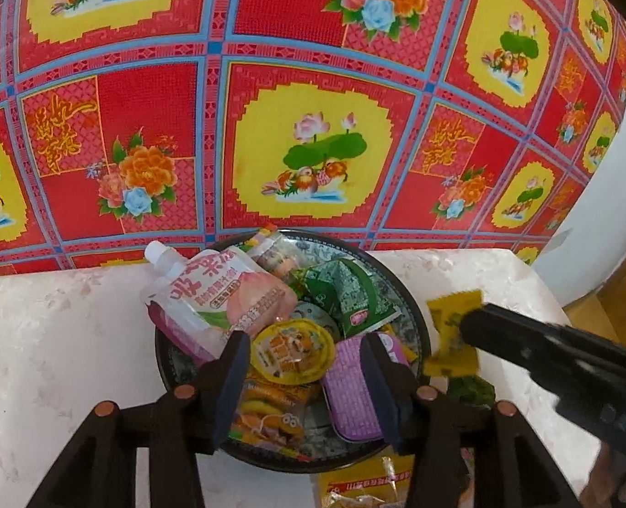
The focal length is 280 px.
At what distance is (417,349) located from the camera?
17.3 centimetres

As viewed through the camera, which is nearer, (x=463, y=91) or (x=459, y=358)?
(x=459, y=358)

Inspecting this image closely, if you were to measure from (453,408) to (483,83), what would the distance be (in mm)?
233

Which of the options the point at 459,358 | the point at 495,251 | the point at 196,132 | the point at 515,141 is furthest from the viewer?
the point at 495,251

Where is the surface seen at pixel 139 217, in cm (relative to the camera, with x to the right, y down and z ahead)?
(-13.3, -3.0, 18.4)

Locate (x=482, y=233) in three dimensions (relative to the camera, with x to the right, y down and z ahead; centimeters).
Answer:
(22.2, -2.9, 31.8)

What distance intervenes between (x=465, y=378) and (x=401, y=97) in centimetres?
19.5

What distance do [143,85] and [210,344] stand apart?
0.151m

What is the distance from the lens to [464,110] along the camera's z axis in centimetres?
18.5

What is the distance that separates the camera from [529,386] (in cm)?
17.4

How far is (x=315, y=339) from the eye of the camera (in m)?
0.147

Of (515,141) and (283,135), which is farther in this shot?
(515,141)

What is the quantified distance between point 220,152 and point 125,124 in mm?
68

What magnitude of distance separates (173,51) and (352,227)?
20.2 centimetres

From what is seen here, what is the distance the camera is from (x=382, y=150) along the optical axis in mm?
200

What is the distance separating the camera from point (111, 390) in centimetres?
11.9

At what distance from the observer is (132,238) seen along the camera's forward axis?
19.4 centimetres

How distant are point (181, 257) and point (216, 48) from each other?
12.8 cm

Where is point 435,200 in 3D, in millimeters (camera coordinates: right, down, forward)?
(121, -53, 254)

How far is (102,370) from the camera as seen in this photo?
0.125 metres

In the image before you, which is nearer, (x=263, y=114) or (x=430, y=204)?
(x=263, y=114)

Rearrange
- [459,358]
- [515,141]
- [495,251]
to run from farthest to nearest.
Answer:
1. [495,251]
2. [515,141]
3. [459,358]

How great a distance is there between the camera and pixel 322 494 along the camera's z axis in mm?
105
